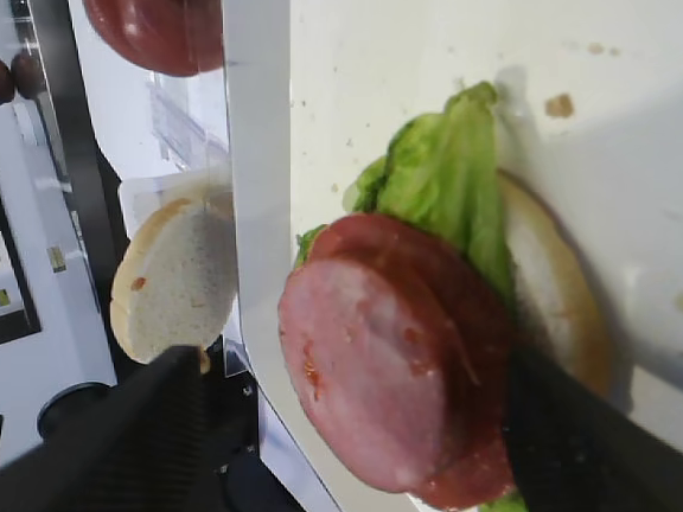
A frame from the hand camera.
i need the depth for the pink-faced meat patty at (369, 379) 14.0 cm
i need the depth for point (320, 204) 24.0 cm
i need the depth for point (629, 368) 13.3 cm
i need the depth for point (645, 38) 10.8 cm
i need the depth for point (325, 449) 26.8 cm
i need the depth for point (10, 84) 108.5 cm
